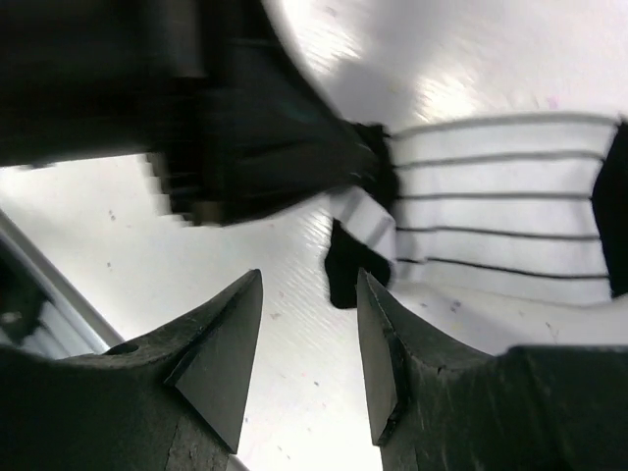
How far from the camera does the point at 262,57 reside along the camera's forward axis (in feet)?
0.423

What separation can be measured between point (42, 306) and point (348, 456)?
306 mm

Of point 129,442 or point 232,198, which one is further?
point 232,198

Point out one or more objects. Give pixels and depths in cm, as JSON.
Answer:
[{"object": "striped sock", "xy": [500, 226], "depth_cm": 18.4}]

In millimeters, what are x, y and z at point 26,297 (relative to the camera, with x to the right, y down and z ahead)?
(-268, 58, 346)

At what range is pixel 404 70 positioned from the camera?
0.199 m

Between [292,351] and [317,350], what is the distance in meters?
0.018

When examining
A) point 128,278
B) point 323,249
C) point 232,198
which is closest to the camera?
point 232,198

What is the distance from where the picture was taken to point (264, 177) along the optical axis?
147mm

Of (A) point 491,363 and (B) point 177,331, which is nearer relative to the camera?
(A) point 491,363

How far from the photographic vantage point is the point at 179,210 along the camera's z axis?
0.419ft

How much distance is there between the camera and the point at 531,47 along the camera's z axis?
0.570ft

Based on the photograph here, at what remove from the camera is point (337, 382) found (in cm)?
22.8

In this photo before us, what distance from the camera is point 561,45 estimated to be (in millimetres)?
169

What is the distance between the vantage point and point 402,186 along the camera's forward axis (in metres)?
0.204

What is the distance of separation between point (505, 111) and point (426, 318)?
0.109 m

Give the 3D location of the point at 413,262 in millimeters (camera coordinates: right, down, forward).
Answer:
(48, 15, 203)

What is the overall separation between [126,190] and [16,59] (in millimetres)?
212
